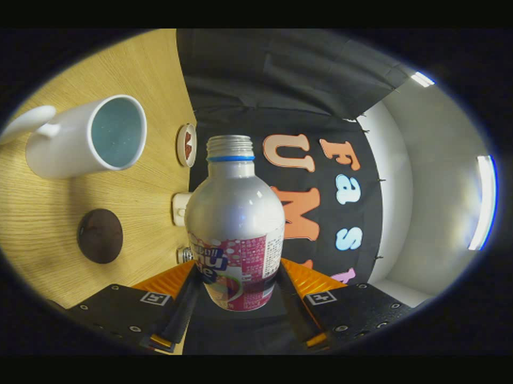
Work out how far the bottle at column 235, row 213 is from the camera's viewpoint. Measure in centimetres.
Approximately 9.1cm

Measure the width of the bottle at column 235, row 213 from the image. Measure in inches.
Approximately 2.4in

